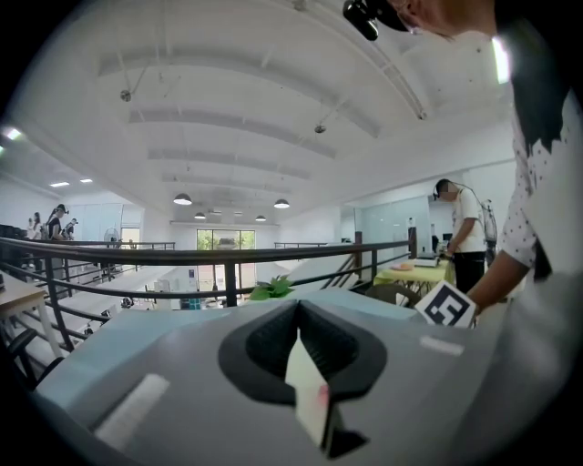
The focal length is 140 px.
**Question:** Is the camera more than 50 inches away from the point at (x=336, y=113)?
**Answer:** yep

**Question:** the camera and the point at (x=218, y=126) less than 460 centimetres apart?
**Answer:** yep

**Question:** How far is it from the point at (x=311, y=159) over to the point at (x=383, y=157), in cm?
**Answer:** roughly 219.7 centimetres

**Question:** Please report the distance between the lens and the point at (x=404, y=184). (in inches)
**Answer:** Its depth is about 110.7 inches.

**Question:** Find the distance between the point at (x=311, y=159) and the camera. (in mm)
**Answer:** 4134 millimetres or so.

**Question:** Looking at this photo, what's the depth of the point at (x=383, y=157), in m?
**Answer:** Close to 3.146 metres.

